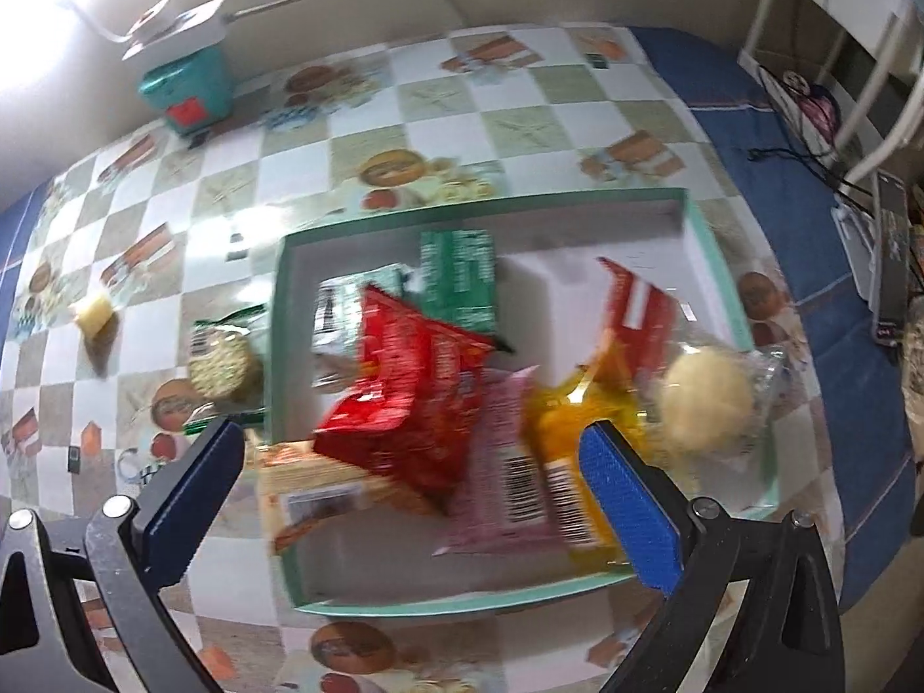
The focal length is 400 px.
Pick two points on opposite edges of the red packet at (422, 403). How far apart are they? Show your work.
Actual span ≈ 6.0 cm
Endpoints: (355, 380), (475, 422)
Apparent span = √((475 − 355)² + (422 − 380)²) = 127 px
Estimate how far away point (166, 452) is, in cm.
23.2
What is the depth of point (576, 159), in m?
0.283
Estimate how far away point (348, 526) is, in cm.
20.1
